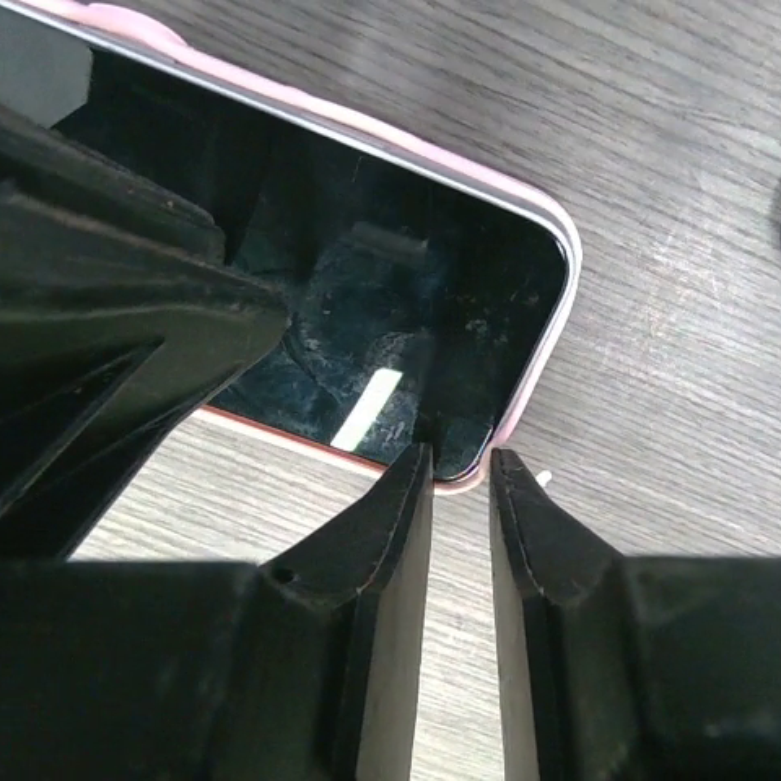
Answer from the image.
Along the approach direction, how far must the gripper still advance to reach the pink phone case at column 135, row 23, in centimetres? Round it.
4
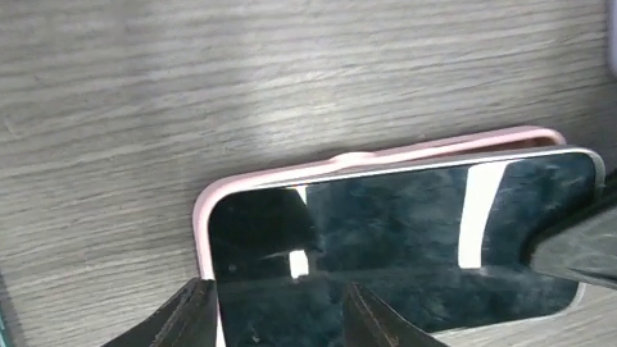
Along the approach direction, how far must the gripper still advance to reach the pink case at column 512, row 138, in centimetres? Round it.
7
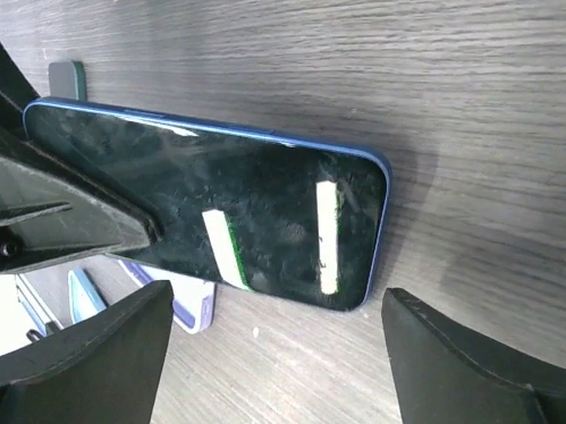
Along the approach direction, how far must the gripper still advance to reach the phone at column 268, row 212, in centimetres? Round it.
3
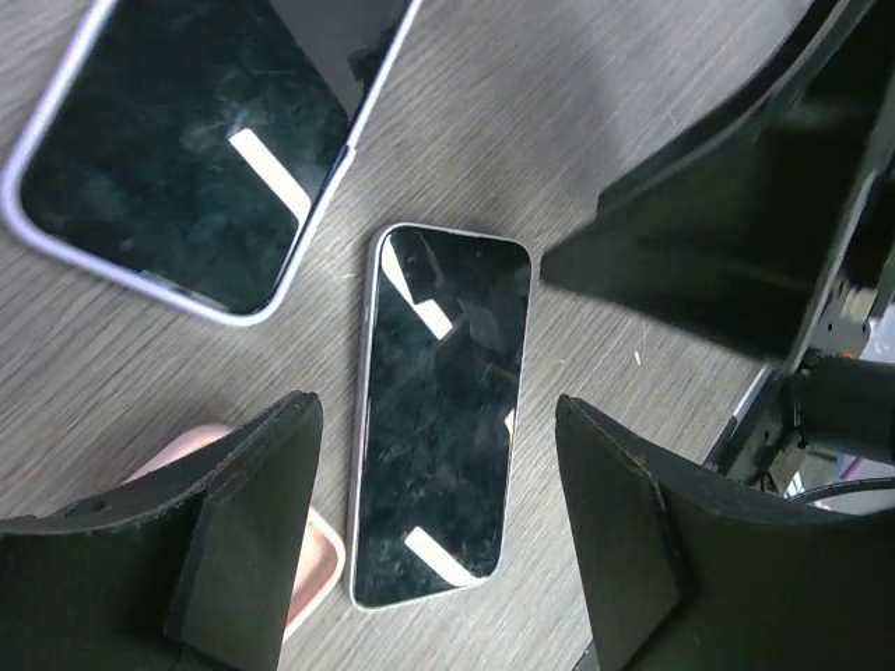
Along the approach direction, how far must the gripper still advance to reach the black phone at column 445, row 313, in centimetres? Round it.
6
